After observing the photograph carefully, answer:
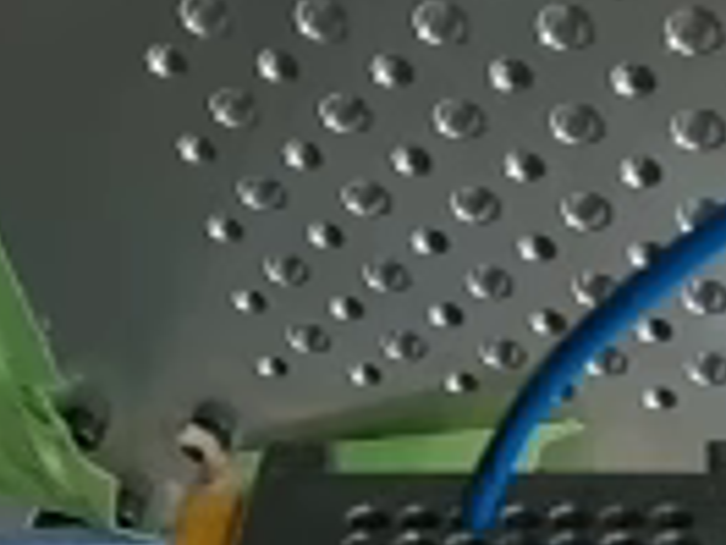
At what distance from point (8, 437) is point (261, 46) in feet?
0.49

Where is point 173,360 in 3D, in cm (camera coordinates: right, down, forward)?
(-4.0, 1.9, 35.3)

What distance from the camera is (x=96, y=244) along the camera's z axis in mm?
332

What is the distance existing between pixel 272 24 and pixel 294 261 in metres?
0.06

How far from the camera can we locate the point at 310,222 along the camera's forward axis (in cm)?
30.9

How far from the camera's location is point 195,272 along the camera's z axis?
33.0cm

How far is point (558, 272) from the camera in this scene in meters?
0.30

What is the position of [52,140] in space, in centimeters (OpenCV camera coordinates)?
(-5.7, -2.4, 31.2)

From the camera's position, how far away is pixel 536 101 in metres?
0.27

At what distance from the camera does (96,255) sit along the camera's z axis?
334 millimetres

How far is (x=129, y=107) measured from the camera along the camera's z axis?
30.0cm

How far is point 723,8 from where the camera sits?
0.25 metres

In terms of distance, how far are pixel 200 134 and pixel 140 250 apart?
3.9cm

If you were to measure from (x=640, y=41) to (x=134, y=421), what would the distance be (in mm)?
165

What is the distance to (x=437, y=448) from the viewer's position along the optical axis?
1.142 ft

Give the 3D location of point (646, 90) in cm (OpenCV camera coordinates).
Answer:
(4.6, -2.9, 26.6)
